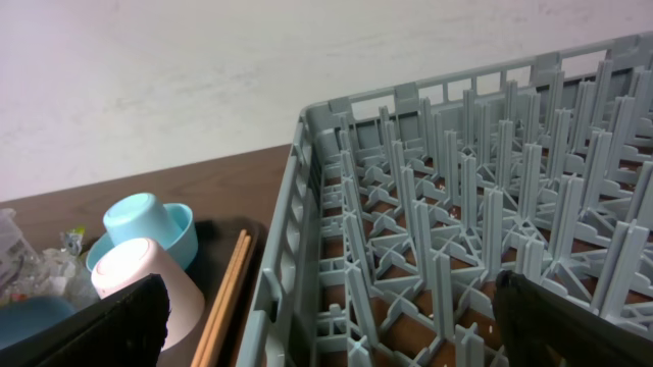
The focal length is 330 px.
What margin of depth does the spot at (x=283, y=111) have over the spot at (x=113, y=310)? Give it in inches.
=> My estimate is 20.3 in.
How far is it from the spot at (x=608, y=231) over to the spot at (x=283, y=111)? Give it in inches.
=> Just about 18.7 in.
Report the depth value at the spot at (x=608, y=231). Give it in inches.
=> Roughly 11.0 in from the viewpoint.
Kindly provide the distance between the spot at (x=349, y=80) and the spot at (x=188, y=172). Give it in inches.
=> About 13.5 in apart.
